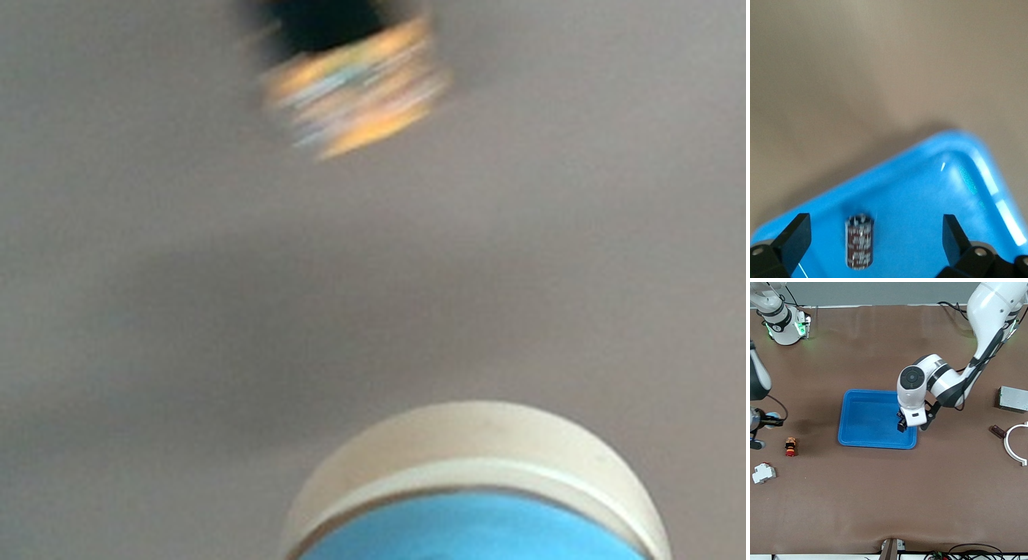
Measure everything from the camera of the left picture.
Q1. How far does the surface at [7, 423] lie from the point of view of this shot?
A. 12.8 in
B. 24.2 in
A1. A

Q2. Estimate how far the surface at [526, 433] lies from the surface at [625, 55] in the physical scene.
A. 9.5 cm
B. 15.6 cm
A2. B

